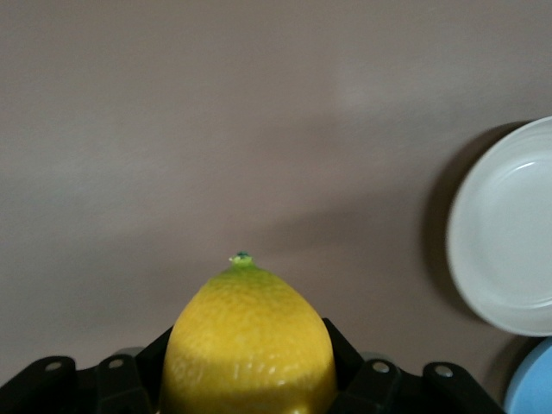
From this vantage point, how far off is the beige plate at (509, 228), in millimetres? ~296mm
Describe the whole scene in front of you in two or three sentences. I'm looking at a plain greyish-brown surface, with a yellow fruit that has a green tip between my black gripper fingers at the bottom of the view. On the right, a white plate is partly cut off by the edge of the picture and casts a shadow on the surface. Below it, part of a rounded blue object shows in the corner.
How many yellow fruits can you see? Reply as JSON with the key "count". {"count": 1}
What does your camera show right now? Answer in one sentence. A yellow lemon-like fruit with a greenish tip is between my black gripper fingers, above a plain greyish-brown surface with round dishware at the right edge.
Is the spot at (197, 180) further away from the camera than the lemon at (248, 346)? yes
